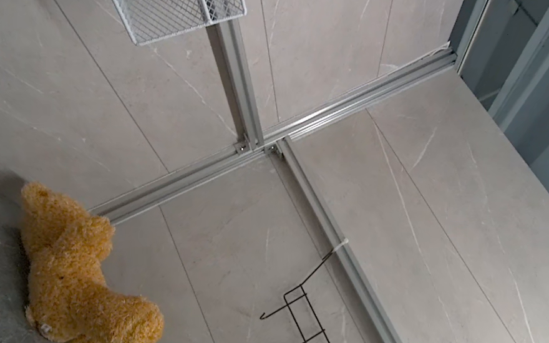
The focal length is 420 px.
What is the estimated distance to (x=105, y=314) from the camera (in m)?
0.555

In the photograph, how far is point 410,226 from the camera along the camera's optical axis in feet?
2.713

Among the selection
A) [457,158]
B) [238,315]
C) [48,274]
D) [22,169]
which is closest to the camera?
[48,274]

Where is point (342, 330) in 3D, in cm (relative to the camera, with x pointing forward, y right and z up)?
(75.0, 13.0, -28.1)

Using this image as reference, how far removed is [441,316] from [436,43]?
1.904 feet

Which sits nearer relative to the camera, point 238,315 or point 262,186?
point 238,315

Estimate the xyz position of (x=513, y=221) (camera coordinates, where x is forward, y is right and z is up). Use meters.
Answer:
(0.806, 0.498, -0.096)

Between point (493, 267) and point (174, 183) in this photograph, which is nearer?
point (493, 267)

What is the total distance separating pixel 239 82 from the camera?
754mm

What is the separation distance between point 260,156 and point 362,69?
28.0cm

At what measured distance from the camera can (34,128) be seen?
0.681m

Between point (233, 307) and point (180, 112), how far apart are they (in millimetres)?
351

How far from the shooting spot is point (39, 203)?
667mm

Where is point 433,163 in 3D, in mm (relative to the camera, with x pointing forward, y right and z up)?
(887, 350, 15)

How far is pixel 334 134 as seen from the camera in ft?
3.106

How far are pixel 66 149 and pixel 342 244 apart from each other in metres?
0.496

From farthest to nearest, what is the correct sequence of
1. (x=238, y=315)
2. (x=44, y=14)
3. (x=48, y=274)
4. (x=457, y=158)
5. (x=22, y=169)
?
1. (x=457, y=158)
2. (x=238, y=315)
3. (x=22, y=169)
4. (x=48, y=274)
5. (x=44, y=14)

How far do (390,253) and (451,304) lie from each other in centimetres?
14.7

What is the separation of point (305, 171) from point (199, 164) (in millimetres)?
226

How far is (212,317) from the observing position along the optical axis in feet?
2.622

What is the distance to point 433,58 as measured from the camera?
986mm

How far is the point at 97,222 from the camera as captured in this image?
0.612m
